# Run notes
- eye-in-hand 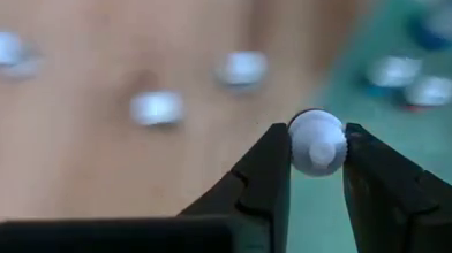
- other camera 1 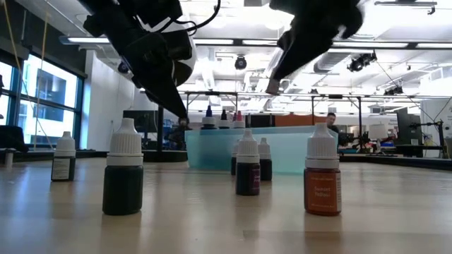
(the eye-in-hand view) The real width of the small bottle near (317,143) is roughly 1.4 cm.
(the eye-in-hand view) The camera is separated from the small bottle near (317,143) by 9.3 cm.
